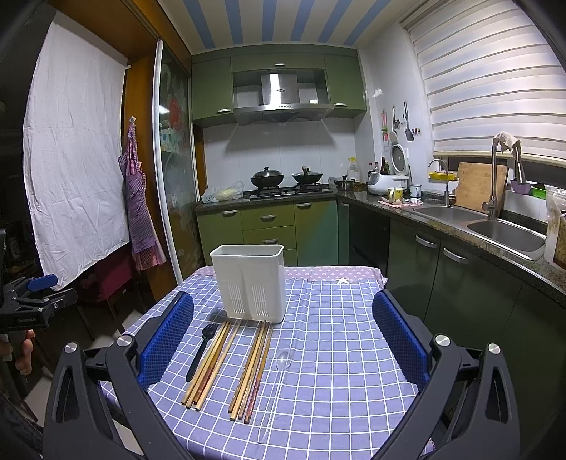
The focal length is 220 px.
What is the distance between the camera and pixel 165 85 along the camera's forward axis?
122.9cm

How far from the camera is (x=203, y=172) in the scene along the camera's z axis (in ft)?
7.325

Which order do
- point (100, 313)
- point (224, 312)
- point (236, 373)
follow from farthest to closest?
point (100, 313) > point (224, 312) > point (236, 373)

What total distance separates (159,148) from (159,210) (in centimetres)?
41.4

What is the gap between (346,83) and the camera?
71.80 inches

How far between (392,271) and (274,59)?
211.5 centimetres

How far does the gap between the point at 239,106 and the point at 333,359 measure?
250.0cm

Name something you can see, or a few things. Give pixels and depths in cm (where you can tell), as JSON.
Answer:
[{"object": "steel sink", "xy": [496, 230]}, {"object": "utensil caddy", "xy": [250, 281], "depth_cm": 42.0}, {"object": "black fork", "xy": [200, 349], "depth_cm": 36.1}, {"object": "clear plastic spoon", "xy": [278, 376]}, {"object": "counter", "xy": [407, 215], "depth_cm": 92.4}]

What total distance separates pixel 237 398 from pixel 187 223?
1.681m

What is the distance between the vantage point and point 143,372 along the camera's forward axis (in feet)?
0.196

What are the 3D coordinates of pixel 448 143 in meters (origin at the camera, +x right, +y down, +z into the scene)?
(1.165, -0.613, 1.139)

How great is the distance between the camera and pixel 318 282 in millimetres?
599

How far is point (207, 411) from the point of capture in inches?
8.90

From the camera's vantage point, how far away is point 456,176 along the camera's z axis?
109.9cm

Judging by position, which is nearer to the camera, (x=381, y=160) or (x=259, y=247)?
(x=259, y=247)

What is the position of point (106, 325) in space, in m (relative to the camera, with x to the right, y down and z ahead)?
(-1.533, 0.825, 1.313)

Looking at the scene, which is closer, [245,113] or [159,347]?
[159,347]

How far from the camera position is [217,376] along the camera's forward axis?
0.300 m
